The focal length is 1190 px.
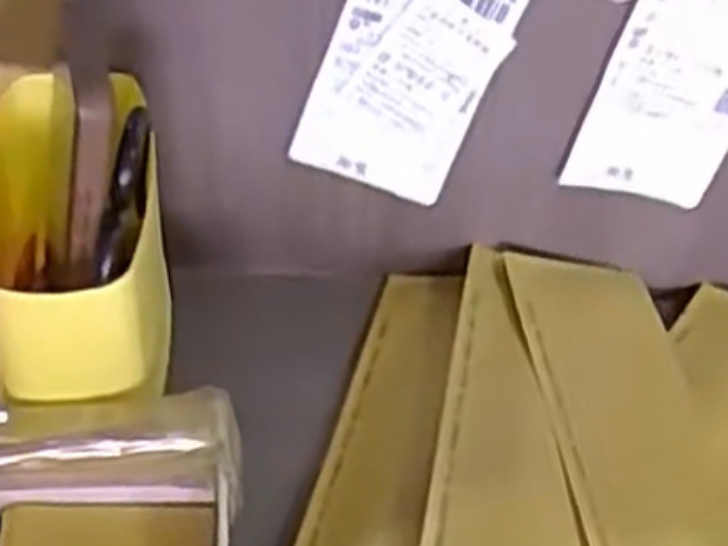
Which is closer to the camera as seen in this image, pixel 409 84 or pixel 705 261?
pixel 409 84

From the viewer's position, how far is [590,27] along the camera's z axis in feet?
1.74

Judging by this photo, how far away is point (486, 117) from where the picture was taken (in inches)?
22.19

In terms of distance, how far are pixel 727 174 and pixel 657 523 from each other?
185mm

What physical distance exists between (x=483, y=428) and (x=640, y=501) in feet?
0.24

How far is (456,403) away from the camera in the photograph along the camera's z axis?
53.3cm

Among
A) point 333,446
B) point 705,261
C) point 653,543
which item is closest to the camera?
point 653,543

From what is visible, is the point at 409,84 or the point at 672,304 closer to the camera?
the point at 409,84

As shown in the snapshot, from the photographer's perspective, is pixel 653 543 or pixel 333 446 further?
pixel 333 446

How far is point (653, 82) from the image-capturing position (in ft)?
1.80

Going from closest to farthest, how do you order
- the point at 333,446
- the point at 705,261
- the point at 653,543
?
1. the point at 653,543
2. the point at 333,446
3. the point at 705,261

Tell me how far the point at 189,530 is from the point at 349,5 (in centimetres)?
23.6

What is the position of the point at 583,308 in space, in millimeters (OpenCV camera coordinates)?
(112, 18, 602)

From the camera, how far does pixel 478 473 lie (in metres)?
0.50

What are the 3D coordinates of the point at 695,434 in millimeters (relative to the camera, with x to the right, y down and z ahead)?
(153, 75, 544)

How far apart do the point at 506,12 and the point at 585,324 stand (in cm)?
16.3

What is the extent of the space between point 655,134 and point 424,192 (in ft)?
0.38

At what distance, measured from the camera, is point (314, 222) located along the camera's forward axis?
612 mm

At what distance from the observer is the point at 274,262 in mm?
641

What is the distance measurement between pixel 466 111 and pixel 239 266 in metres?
0.16

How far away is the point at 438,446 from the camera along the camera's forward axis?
1.681 ft

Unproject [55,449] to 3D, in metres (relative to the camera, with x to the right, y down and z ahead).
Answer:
(-0.121, 0.069, 0.476)

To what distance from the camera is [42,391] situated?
489 millimetres
